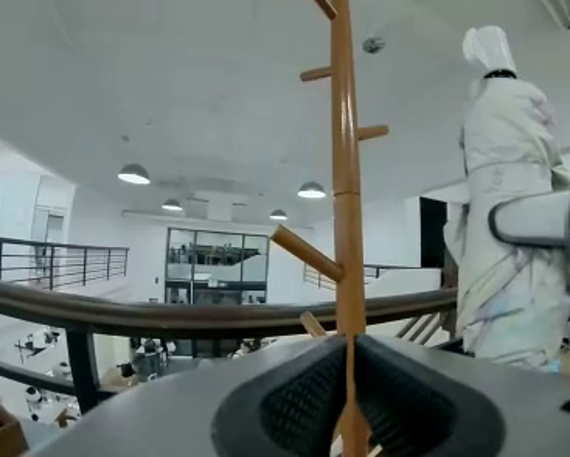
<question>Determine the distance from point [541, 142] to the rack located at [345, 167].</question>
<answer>0.2m</answer>
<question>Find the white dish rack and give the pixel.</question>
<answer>There isn't a white dish rack in this view.</answer>
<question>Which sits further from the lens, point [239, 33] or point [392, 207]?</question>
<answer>point [392, 207]</answer>
